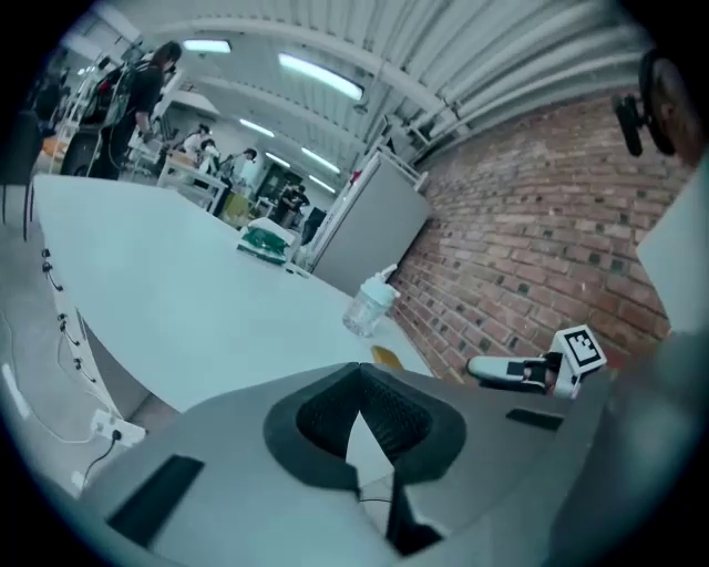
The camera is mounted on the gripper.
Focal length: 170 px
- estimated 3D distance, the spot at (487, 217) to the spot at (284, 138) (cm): 532.7
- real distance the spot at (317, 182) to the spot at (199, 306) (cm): 480.1
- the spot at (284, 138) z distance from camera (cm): 357.3
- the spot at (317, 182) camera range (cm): 405.9
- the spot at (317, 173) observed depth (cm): 397.5
